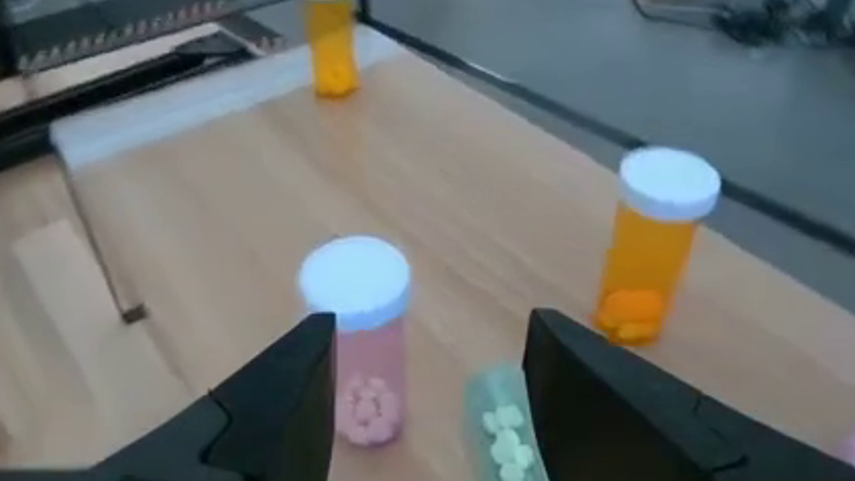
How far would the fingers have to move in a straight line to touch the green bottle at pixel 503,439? 3.6 inches.
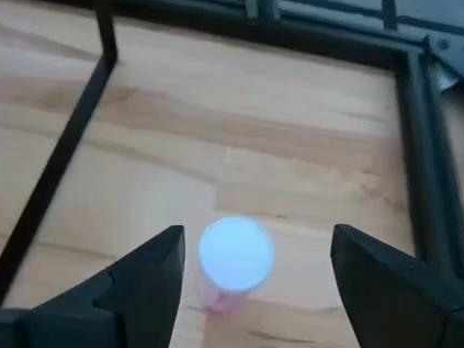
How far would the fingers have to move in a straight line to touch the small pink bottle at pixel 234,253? 0.8 inches.
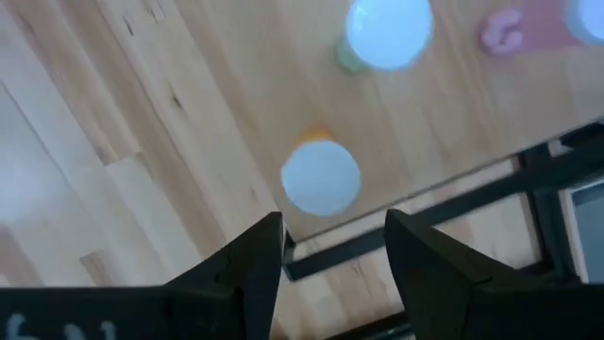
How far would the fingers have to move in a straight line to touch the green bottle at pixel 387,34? 2.5 inches.
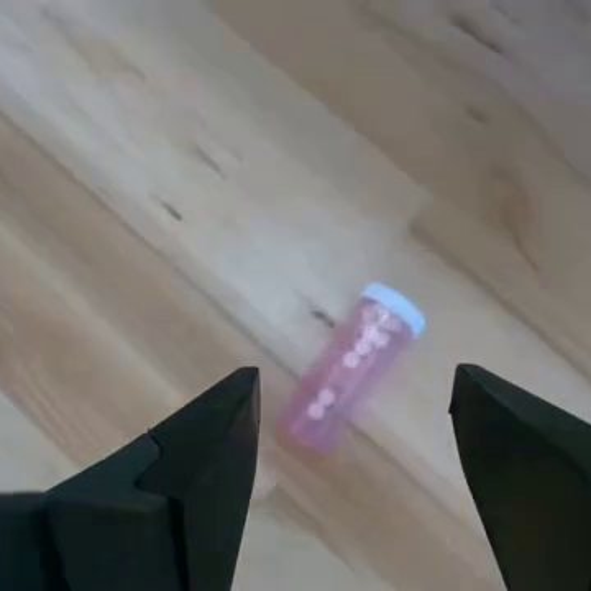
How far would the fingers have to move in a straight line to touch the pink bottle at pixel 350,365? 4.0 inches.
